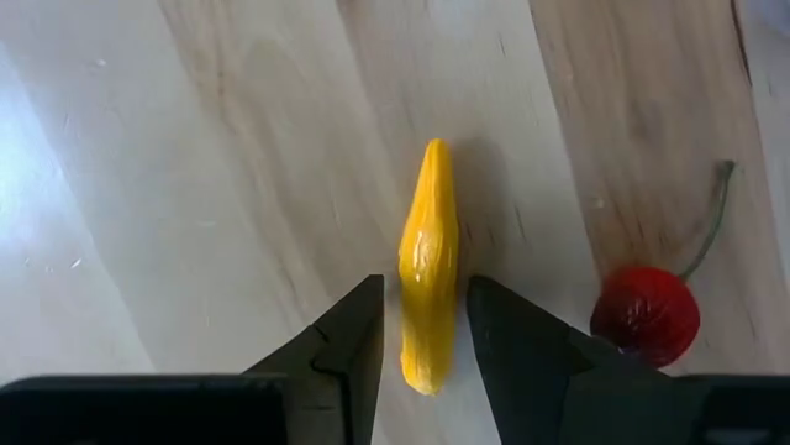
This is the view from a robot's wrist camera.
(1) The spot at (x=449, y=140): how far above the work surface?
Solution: 0.0 cm
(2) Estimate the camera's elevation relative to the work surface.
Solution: 10.3 cm
